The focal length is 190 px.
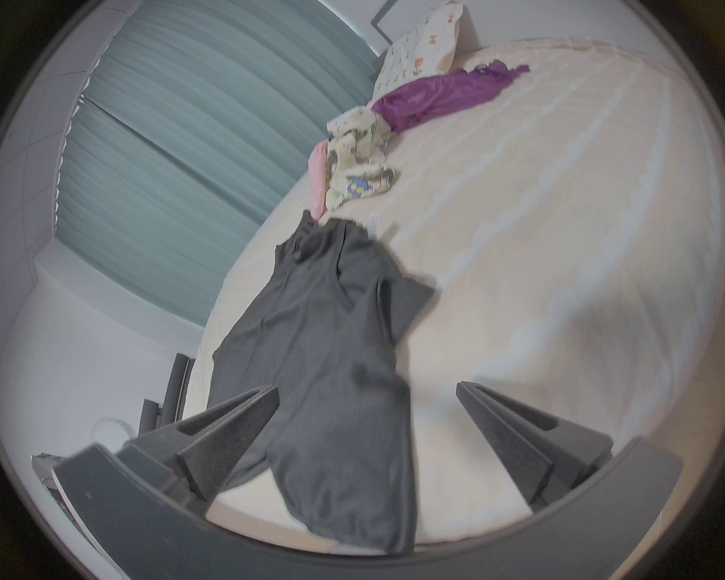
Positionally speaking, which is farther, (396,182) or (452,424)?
(396,182)

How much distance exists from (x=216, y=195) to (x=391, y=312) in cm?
180.2

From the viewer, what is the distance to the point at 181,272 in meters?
1.562

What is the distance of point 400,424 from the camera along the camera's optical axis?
0.109 meters

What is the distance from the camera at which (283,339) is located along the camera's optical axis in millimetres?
260

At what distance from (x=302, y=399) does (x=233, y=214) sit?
5.771 feet

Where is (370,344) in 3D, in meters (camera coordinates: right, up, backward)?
(0.006, -0.042, -0.146)

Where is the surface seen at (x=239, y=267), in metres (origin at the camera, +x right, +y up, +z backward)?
(-0.712, 0.135, -1.014)

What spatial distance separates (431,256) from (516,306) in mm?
82

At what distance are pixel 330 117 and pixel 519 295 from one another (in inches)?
65.27

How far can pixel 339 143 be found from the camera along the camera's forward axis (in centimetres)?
28.8

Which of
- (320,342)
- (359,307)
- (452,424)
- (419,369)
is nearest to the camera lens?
(452,424)

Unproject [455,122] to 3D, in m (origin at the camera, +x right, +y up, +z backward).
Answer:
(0.156, 0.282, -0.245)

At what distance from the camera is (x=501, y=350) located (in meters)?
0.095

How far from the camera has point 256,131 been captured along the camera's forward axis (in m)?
1.046

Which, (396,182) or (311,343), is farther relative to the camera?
(396,182)

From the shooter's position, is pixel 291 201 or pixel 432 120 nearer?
pixel 432 120

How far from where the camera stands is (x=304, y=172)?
134.9 cm

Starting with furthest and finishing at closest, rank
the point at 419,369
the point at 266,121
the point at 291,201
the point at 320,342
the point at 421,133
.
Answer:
the point at 266,121, the point at 291,201, the point at 421,133, the point at 320,342, the point at 419,369

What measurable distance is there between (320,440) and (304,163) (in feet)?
5.422

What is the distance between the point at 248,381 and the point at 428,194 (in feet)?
1.246

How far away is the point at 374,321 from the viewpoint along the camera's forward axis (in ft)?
0.501

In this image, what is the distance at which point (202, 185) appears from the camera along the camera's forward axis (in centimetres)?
116.3
